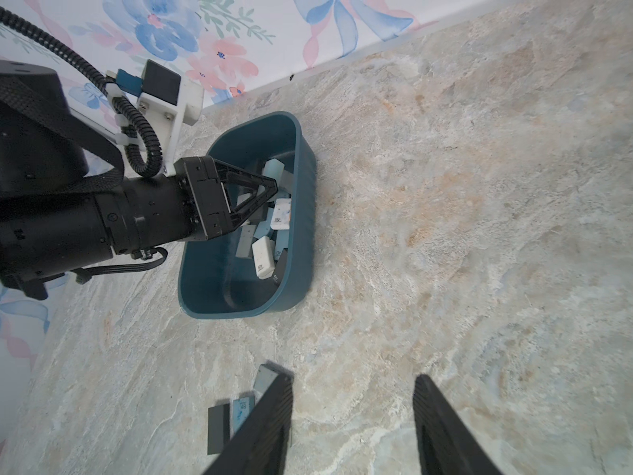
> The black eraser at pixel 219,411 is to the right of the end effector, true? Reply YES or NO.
NO
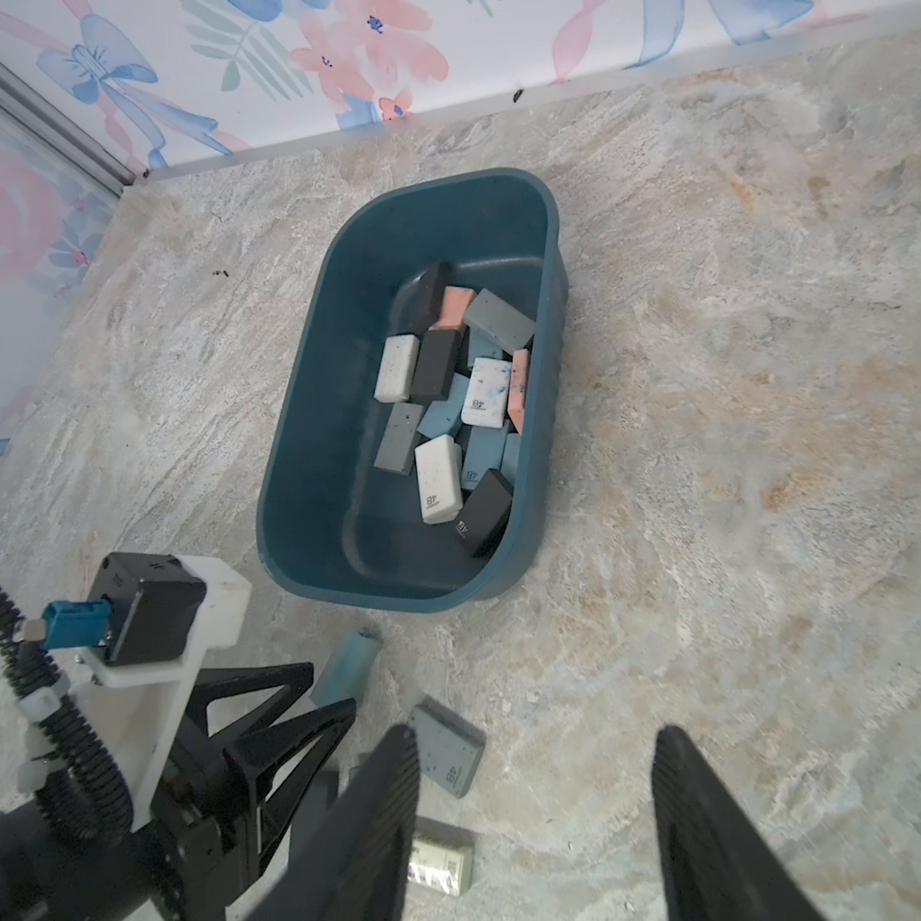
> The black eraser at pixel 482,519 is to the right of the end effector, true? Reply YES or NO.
NO
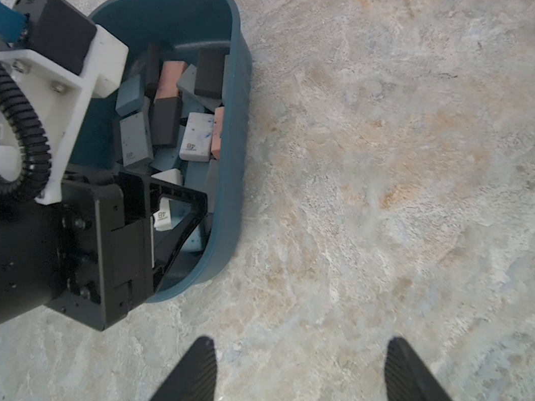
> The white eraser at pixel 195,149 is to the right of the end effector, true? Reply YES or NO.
NO
